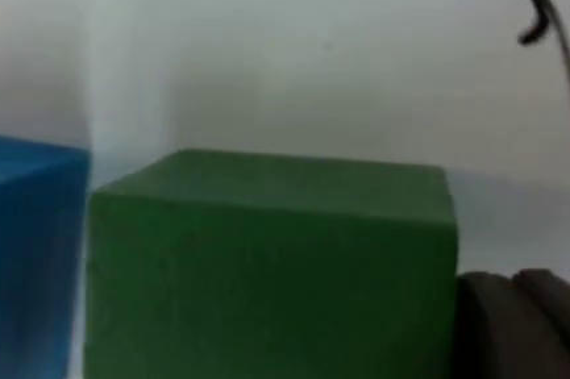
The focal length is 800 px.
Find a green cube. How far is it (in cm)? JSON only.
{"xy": [256, 279], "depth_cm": 10.9}
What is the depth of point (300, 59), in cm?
15.6
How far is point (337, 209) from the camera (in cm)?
10.9
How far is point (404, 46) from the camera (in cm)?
15.1
